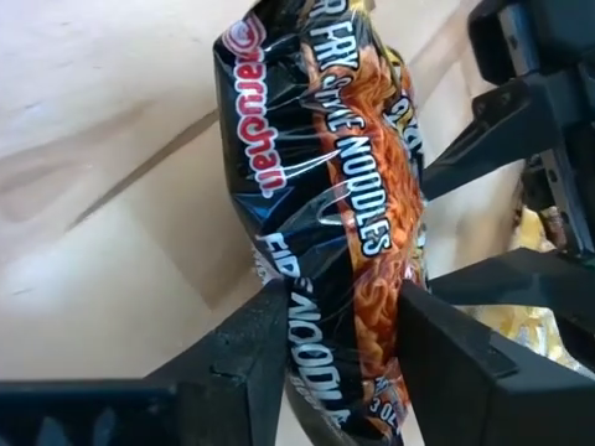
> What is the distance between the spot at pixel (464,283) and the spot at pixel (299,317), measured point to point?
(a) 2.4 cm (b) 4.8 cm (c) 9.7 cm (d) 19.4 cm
(c) 9.7 cm
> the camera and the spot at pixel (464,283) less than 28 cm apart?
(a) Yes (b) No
(a) Yes
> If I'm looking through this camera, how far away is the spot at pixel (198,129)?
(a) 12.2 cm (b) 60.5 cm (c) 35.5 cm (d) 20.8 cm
(a) 12.2 cm
